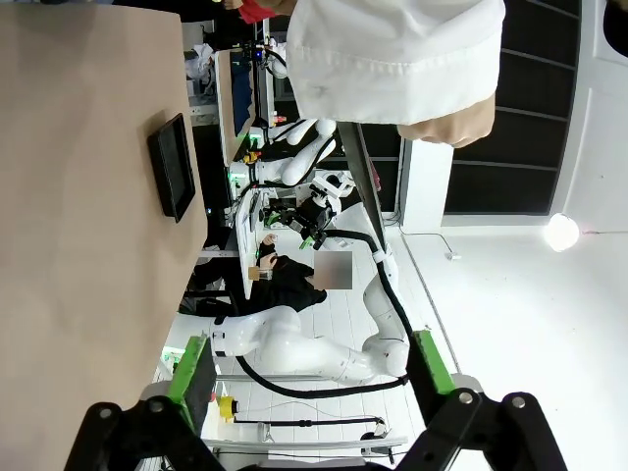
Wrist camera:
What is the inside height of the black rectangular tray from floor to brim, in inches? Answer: 0.7
